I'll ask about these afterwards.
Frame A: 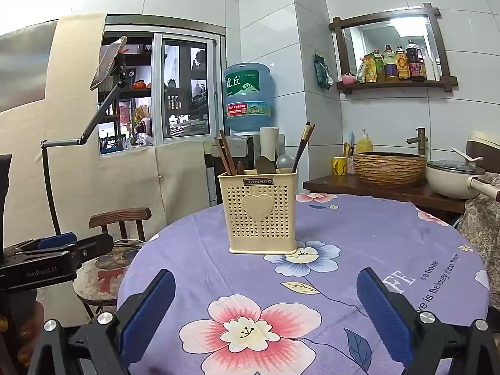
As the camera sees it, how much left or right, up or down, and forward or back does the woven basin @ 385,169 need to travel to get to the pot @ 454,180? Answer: right by 186mm; down by 58mm; back by 247mm
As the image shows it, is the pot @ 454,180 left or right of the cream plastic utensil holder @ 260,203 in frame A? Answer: right
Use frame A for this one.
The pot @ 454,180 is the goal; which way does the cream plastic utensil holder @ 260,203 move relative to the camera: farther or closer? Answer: farther
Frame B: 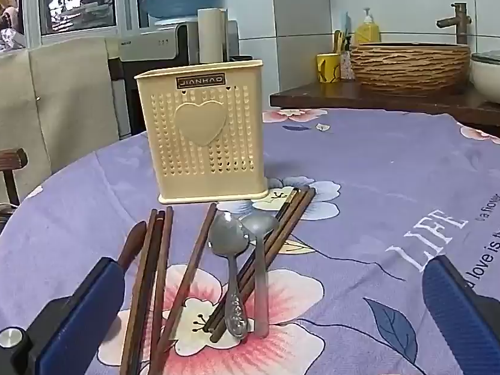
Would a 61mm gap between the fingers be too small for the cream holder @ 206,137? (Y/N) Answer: Y
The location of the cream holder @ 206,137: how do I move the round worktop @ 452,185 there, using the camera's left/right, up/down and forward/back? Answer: left by 289mm; up by 56mm; forward by 2mm
